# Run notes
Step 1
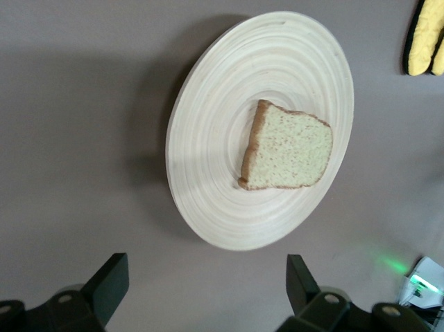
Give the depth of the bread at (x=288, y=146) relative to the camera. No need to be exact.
The bread at (x=288, y=146) is at a depth of 15in.
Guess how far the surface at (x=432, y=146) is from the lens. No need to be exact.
The surface at (x=432, y=146) appears at a camera distance of 30in.
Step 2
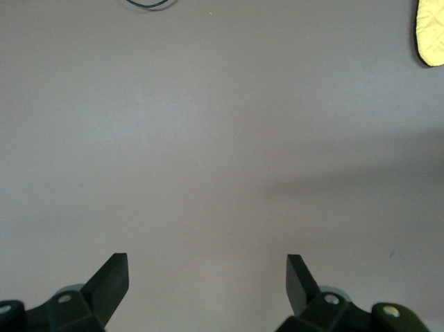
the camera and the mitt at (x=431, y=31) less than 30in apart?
yes
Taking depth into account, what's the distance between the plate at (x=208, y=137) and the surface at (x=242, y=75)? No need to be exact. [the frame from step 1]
The segment joining the plate at (x=208, y=137) and the surface at (x=242, y=75) has a length of 3in.
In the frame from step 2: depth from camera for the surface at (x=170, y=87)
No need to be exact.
Measured from the camera, the surface at (x=170, y=87) is 23in away.
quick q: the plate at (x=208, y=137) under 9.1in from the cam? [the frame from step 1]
no
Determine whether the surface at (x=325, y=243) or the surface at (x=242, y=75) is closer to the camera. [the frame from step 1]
Of the surface at (x=325, y=243) and the surface at (x=242, y=75), the one in front from the camera's view is the surface at (x=242, y=75).
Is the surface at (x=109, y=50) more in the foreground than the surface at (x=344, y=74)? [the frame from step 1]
yes
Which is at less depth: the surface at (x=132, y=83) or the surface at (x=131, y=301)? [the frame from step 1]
Measured from the camera, the closer of the surface at (x=132, y=83) and the surface at (x=131, y=301) is the surface at (x=132, y=83).
